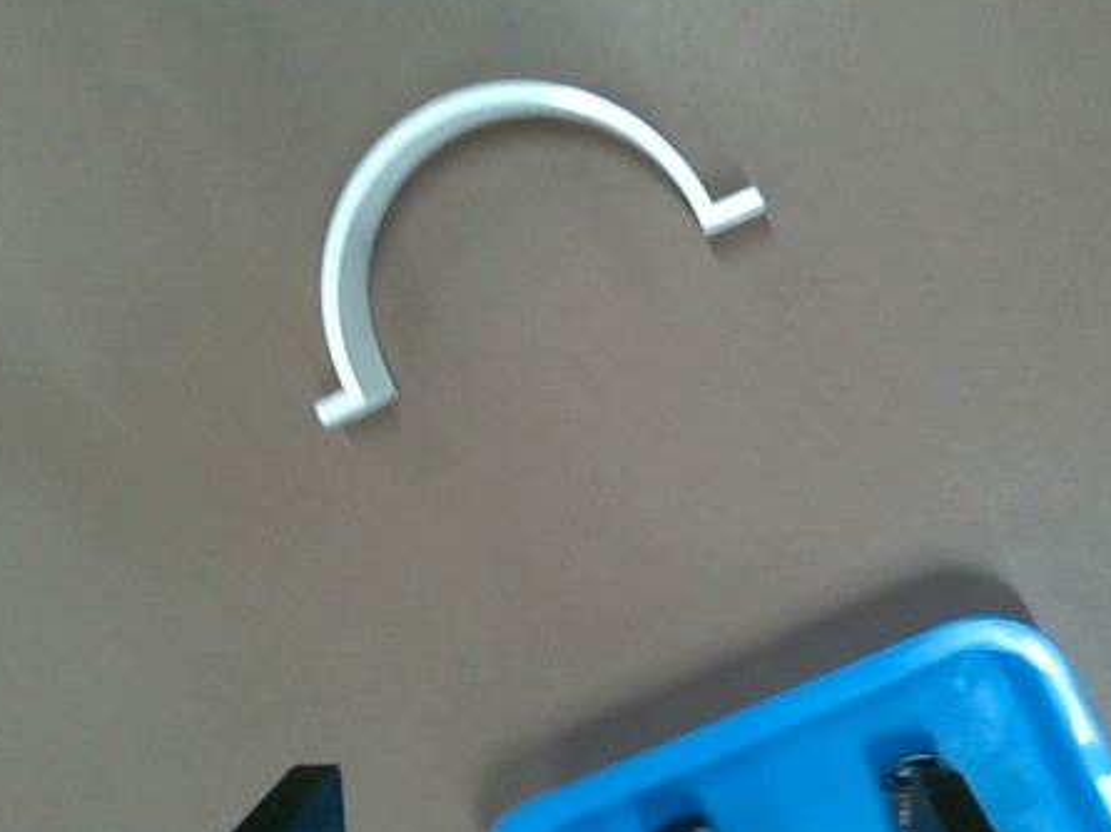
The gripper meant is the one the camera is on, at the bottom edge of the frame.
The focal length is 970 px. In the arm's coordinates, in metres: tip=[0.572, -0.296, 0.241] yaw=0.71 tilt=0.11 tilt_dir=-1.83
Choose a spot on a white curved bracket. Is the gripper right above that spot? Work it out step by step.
White curved bracket: pixel (462, 110)
Spot straight below the gripper: (716, 515)
Gap right in the picture ≈ -0.093 m
Gap up in the picture ≈ 0.163 m
Picture right, in the arm's axes = (cos(yaw), sin(yaw)) = (cos(0.71), sin(0.71)) = (0.758, 0.652)
Picture up, in the arm's axes = (-sin(yaw), cos(yaw)) = (-0.652, 0.758)
Move = gap right × picture right + gap up × picture up = -0.093 × (0.758, 0.652) + 0.163 × (-0.652, 0.758) = (-0.177, 0.063) m
New position = tip + move = (0.572, -0.296) + (-0.177, 0.063) = (0.395, -0.233) m
Length of the move = √((-0.177)² + 0.063²) = 0.188 m
Lined up (within 0.02 m)? 0.188 ≥ 0.02, so no
